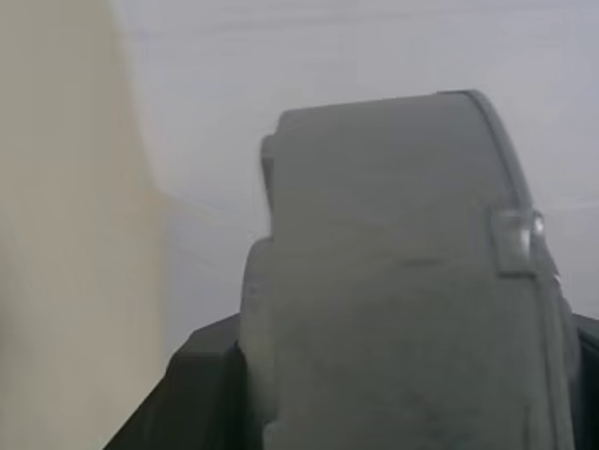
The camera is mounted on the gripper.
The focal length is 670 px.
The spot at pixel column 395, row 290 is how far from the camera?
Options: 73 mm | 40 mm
73 mm
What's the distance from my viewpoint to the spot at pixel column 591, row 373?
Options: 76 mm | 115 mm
76 mm
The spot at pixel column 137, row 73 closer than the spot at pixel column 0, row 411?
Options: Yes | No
No
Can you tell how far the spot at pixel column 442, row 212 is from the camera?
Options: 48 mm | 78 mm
78 mm
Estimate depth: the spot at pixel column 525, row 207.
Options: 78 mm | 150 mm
78 mm
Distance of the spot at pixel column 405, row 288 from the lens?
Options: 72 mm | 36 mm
72 mm
